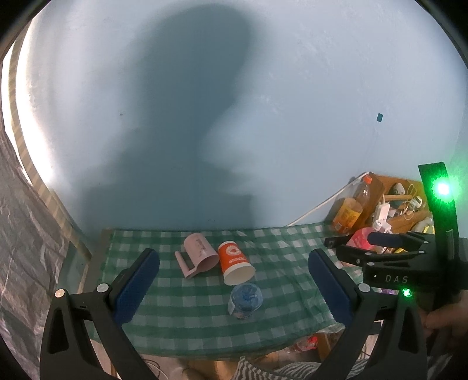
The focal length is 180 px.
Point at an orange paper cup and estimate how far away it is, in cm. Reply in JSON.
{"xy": [237, 271], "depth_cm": 41.6}
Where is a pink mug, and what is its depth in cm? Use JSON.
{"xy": [204, 257], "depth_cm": 43.3}
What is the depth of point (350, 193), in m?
0.60
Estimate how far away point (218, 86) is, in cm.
32.7
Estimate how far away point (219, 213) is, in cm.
55.5
